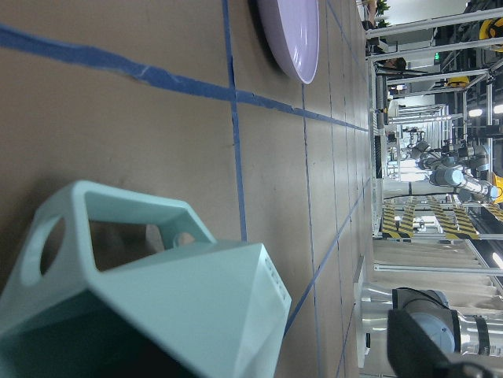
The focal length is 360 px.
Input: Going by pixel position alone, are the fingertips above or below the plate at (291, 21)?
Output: below
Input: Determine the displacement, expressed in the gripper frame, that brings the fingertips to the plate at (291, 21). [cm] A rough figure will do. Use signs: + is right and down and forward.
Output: [3, -23, 31]
